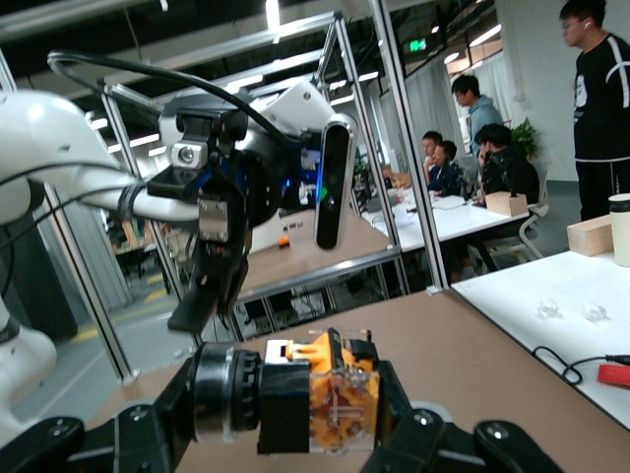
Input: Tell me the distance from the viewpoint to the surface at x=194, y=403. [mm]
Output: approximately 128 mm
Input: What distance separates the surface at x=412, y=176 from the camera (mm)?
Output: approximately 1314 mm
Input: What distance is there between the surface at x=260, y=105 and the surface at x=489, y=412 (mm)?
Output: approximately 724 mm
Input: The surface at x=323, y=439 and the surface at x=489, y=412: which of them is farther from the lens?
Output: the surface at x=489, y=412
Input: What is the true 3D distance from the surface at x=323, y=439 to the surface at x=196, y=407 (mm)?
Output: approximately 45 mm
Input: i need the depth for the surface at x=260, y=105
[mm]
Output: approximately 304 mm
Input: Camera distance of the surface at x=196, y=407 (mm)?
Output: approximately 127 mm
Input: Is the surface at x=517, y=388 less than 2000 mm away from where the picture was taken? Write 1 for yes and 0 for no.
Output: 1
